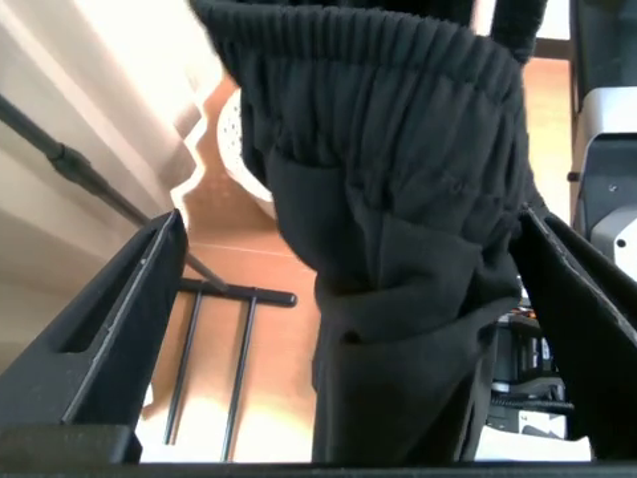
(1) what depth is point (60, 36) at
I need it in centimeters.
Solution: approximately 74.8 centimeters
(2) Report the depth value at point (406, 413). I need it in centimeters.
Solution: approximately 14.3 centimeters
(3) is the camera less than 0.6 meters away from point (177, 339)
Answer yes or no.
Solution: no
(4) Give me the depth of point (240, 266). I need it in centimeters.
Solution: approximately 130.8 centimeters
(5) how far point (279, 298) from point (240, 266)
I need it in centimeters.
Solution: approximately 16.6 centimeters
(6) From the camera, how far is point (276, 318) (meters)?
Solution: approximately 1.226 meters
